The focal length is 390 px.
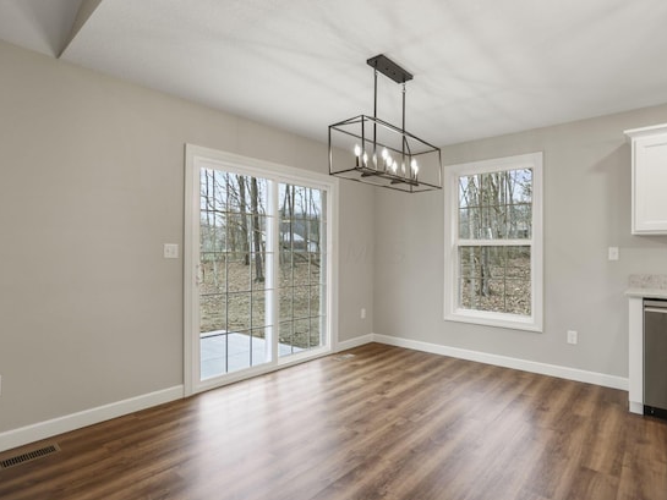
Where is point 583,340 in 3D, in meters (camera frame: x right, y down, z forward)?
(2.37, 0.86, 3.75)

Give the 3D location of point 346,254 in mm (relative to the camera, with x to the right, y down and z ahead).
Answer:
(166, 61, 4914)

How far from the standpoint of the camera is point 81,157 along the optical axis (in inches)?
106

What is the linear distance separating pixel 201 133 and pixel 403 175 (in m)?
1.80

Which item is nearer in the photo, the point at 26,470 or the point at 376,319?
the point at 26,470

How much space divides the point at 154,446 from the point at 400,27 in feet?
9.59

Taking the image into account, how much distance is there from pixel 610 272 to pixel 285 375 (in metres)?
3.18

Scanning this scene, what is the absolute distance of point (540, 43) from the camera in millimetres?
2416

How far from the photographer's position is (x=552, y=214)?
12.9 ft

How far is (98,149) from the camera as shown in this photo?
2777mm

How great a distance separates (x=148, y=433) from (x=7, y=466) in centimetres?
74

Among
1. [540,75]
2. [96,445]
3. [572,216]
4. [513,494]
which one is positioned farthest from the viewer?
[572,216]

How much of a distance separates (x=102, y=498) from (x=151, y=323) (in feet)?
4.46

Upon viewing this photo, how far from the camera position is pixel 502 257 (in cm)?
434

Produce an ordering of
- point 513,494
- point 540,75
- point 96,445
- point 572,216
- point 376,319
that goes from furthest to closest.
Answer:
1. point 376,319
2. point 572,216
3. point 540,75
4. point 96,445
5. point 513,494

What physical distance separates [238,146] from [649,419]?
13.1 ft

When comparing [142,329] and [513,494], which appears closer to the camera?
[513,494]

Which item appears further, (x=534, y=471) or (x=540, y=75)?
(x=540, y=75)

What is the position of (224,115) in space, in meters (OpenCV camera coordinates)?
(-1.00, -1.23, 3.56)

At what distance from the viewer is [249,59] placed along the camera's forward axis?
102 inches

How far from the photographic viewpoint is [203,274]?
11.2 ft

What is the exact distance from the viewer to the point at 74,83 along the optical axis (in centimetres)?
265

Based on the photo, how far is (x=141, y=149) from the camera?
9.87 feet
